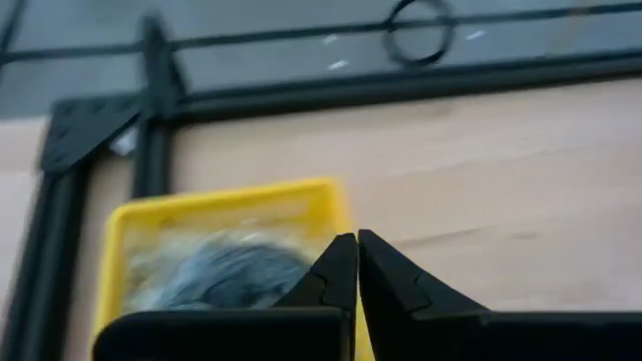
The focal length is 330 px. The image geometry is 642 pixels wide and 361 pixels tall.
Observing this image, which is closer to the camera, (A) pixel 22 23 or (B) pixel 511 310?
(B) pixel 511 310

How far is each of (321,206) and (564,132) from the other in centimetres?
22.2

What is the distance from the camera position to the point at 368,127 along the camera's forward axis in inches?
10.03

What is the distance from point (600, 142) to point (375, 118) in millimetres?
183

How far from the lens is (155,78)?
0.220 metres

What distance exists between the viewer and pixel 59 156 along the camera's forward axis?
0.672 feet

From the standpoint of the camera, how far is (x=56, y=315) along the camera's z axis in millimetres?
175

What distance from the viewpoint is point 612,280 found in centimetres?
20.7

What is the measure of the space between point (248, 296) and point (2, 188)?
204 mm

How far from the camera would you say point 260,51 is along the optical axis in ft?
4.230

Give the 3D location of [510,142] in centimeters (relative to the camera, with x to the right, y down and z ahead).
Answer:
(14.7, -3.3, 25.5)

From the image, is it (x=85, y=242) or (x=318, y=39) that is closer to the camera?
(x=85, y=242)

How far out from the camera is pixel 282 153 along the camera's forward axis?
240 mm

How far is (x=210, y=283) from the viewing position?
0.463ft

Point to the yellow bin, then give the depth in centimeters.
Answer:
[217,197], 15.8 centimeters

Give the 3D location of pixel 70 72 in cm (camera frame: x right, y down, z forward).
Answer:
(-98.9, -43.8, 125.6)

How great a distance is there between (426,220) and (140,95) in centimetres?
21.3

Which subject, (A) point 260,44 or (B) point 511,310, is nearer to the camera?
(B) point 511,310
